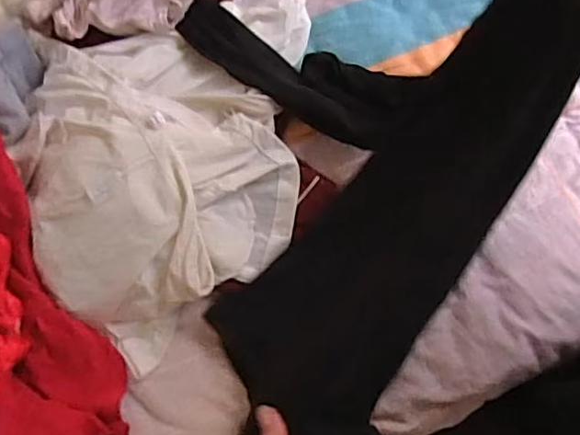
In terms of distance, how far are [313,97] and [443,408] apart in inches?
13.94

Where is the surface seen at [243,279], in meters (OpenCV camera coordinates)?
(-0.045, 0.061, 0.604)

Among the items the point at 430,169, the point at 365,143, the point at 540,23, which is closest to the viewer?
the point at 540,23

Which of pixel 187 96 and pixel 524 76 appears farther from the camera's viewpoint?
pixel 187 96

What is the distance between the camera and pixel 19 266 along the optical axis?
613 mm

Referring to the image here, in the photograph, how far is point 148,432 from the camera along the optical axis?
584mm

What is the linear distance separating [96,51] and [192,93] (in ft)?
0.391

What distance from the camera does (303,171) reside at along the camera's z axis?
0.637 m

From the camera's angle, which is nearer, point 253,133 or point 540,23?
point 540,23

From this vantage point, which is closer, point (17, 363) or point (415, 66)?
point (17, 363)

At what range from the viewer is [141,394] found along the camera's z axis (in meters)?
0.596

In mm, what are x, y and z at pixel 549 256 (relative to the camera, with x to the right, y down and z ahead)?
(280, 42, 592)

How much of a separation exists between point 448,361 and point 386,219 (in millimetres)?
156

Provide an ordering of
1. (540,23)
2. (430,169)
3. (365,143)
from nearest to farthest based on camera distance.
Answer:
(540,23)
(430,169)
(365,143)

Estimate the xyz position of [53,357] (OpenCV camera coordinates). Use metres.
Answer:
(-0.222, 0.131, 0.604)

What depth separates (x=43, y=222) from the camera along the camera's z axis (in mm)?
602

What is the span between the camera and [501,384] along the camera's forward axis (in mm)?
588

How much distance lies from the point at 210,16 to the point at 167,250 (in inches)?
10.59

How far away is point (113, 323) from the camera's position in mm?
622

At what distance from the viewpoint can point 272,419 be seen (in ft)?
1.494

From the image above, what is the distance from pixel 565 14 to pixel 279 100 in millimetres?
306

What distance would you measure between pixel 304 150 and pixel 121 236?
219 millimetres

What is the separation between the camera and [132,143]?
0.601 meters
